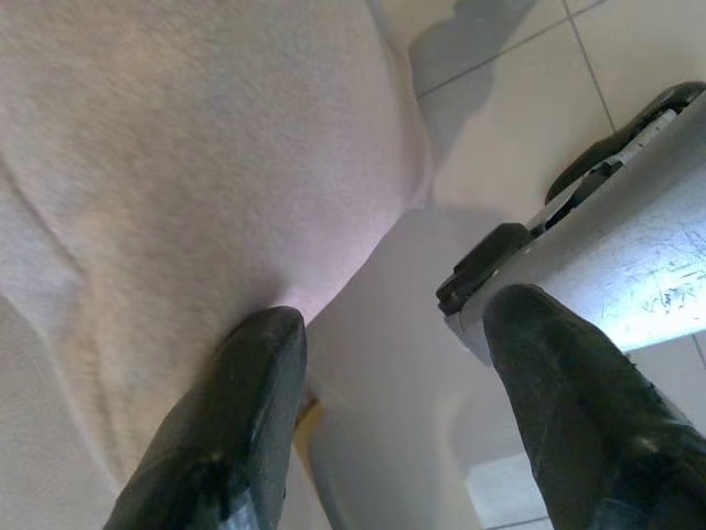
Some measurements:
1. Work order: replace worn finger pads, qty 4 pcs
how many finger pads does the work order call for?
4 pcs
2. Checking: how far is the point @ x=167, y=167 from the point at x=22, y=120?
1.0 inches
3. How far is the point at x=212, y=46 away from the point at x=485, y=103?
21.4 inches
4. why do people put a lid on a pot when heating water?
It traps heat and steam so the water boils faster.
5. is the point at x=29, y=256 more distant from the lens than the point at x=485, y=103
no
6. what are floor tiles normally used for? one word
Flooring
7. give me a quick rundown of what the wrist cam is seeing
Two dark gripper fingers come in from the bottom edge, with a large piece of soft beige fabric on the left. On the right is a scuffed silver-grey object with black parts. Pale floor tiles show in the background.
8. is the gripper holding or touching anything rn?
The left finger looks to be against the beige fabric, but nothing is clamped between the two fingers.
9. For this image, determine the depth of the point @ x=167, y=167.
3.4 inches
